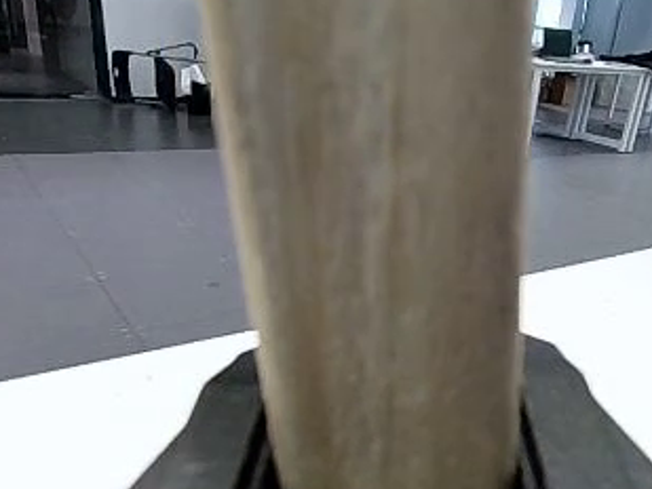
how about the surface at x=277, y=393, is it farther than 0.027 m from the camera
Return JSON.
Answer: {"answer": true}
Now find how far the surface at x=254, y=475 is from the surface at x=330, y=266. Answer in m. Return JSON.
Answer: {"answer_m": 0.023}
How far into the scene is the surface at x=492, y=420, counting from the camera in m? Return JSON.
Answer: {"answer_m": 0.058}
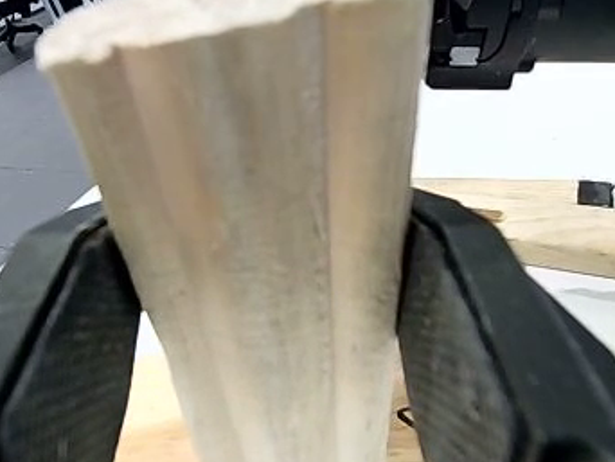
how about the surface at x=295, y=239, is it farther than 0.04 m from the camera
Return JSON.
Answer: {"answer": true}
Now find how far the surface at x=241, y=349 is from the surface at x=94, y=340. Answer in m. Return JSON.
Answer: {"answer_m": 0.022}
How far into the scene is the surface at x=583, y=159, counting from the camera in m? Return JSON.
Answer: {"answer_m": 0.369}
